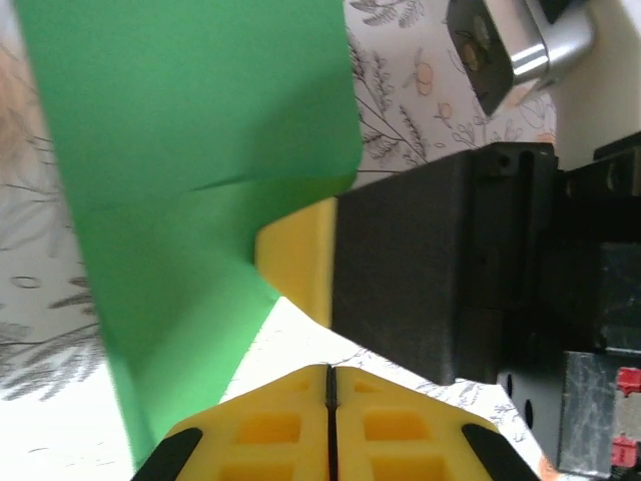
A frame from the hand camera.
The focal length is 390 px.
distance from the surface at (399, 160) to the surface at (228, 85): 8cm.
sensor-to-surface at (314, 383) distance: 8cm.
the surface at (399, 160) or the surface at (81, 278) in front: The surface at (81, 278).
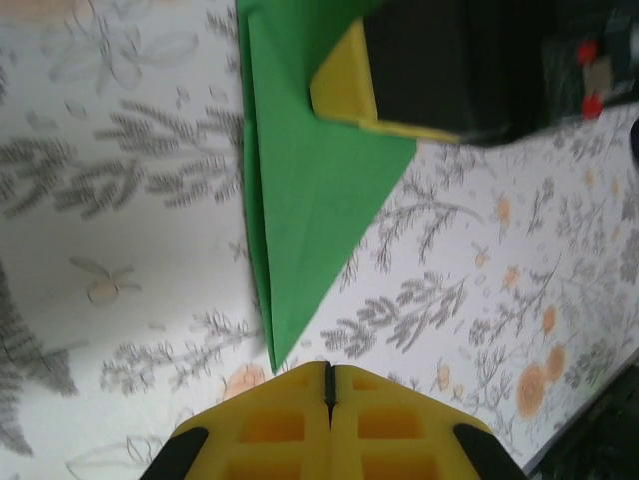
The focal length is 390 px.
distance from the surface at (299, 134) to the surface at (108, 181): 8cm.
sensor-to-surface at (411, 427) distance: 7cm.
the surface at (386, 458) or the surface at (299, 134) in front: The surface at (386, 458).
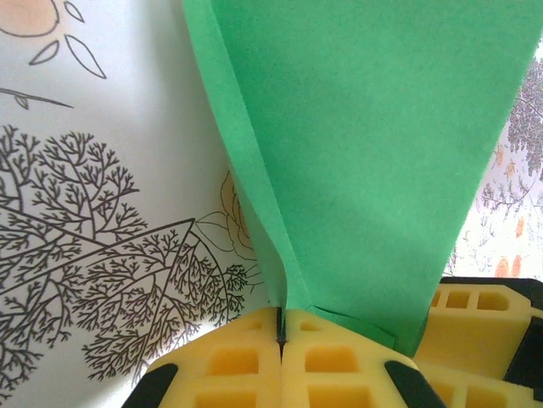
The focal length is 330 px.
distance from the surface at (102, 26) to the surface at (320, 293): 10cm.
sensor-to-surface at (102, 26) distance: 8cm.
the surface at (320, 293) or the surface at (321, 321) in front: The surface at (321, 321).
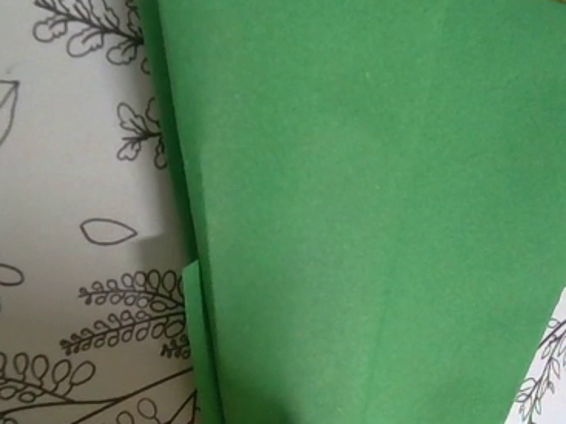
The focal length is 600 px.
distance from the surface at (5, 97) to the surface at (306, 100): 4cm.
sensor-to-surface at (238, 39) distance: 8cm.
